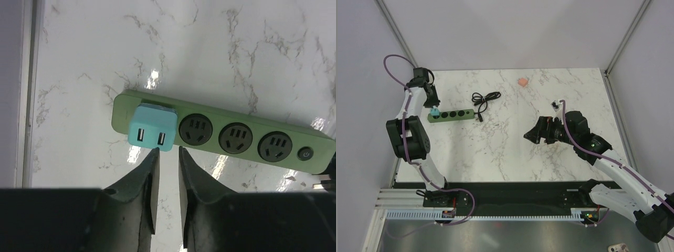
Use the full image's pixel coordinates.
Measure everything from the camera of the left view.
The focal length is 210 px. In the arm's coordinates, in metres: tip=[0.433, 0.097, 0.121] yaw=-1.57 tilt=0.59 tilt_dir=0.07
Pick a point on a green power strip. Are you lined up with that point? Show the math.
Green power strip: at (256, 126)
Going straight down, the gripper lands at: (170, 138)
Gap right in the picture ~ 0.090 m
Gap up in the picture ~ -0.002 m
Picture right, in the arm's axes = (cos(yaw), sin(yaw)) = (cos(-1.57), sin(-1.57)) = (0.001, -1.000)
Picture up, in the arm's axes = (-sin(yaw), cos(yaw)) = (1.000, 0.001)
Move = gap right * picture right + gap up * picture up = 0.090 * (0.001, -1.000) + (-0.002) * (1.000, 0.001) = (-0.002, -0.090) m
Target = tip + move = (0.433, 0.097) + (-0.002, -0.090) = (0.431, 0.007) m
Length of the move = sqrt((-0.002)**2 + (-0.090)**2) = 0.090 m
Lined up (within 0.02 m)? 0.090 >= 0.02, so no
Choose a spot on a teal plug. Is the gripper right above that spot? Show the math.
Teal plug: at (152, 128)
Going straight down, the gripper lands at: (170, 138)
Gap right in the picture ~ -0.014 m
Gap up in the picture ~ 0.010 m
Picture right, in the arm's axes = (cos(yaw), sin(yaw)) = (cos(-1.57), sin(-1.57)) = (0.001, -1.000)
Picture up, in the arm's axes = (-sin(yaw), cos(yaw)) = (1.000, 0.001)
Move = gap right * picture right + gap up * picture up = -0.014 * (0.001, -1.000) + 0.010 * (1.000, 0.001) = (0.010, 0.014) m
Target = tip + move = (0.433, 0.097) + (0.010, 0.014) = (0.443, 0.111) m
Length of the move = sqrt(0.010**2 + 0.014**2) = 0.017 m
Lined up (within 0.02 m)? 0.017 < 0.02, so yes
